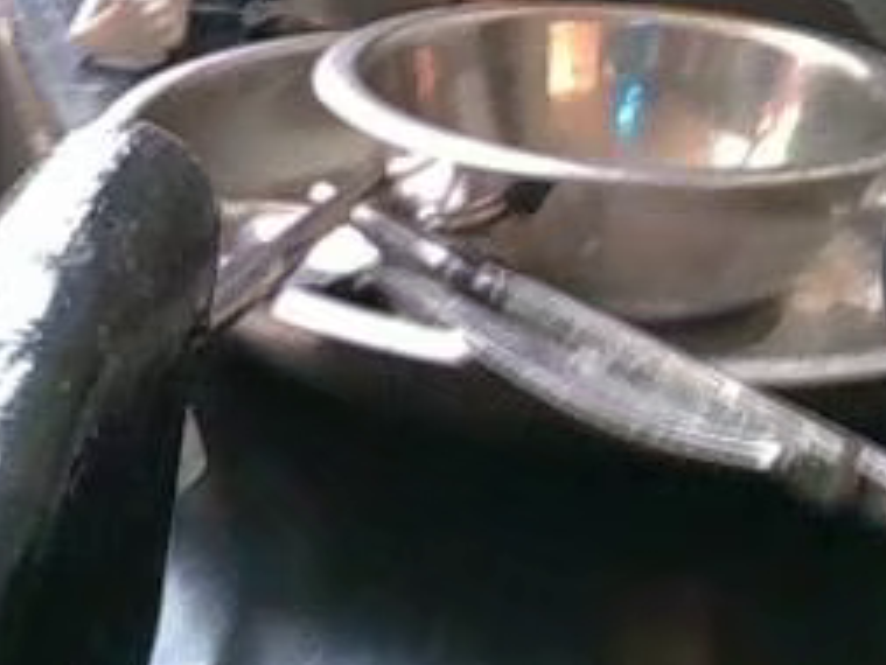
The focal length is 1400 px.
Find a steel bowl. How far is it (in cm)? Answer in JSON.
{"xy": [618, 124], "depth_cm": 31.9}
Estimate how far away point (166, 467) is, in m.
0.079
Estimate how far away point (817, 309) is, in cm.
26.8
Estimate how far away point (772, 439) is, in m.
0.162
